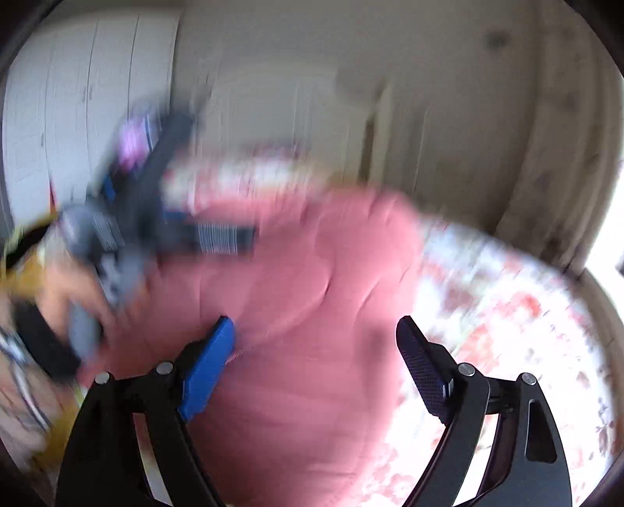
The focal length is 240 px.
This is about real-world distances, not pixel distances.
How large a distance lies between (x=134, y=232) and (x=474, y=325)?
340 millimetres

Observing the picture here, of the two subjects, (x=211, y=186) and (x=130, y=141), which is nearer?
(x=130, y=141)

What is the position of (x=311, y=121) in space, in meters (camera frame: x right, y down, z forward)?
(-0.013, -0.755, 1.179)

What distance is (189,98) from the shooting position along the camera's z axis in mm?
1542

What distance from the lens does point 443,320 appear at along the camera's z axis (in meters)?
0.237

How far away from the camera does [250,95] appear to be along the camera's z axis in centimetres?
125.7

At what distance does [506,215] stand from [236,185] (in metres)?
0.947

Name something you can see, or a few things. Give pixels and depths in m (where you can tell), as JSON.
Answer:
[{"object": "pink coat", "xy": [312, 312]}, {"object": "bedspread", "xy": [507, 312], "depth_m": 0.253}, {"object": "dark cuff", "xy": [42, 343]}]

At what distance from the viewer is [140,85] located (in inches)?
50.96

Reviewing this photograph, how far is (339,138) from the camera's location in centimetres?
115.6

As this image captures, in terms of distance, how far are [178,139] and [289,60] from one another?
1.383 metres

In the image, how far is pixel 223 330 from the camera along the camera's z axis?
110 millimetres

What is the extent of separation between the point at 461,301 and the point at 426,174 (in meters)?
0.988

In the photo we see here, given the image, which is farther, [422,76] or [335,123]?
[335,123]

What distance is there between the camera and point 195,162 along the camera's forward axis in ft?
1.986

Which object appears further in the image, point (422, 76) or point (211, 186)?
point (422, 76)

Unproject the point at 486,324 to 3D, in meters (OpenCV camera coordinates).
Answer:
(0.210, 0.080, 0.230)

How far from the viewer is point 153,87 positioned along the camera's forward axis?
1411 millimetres
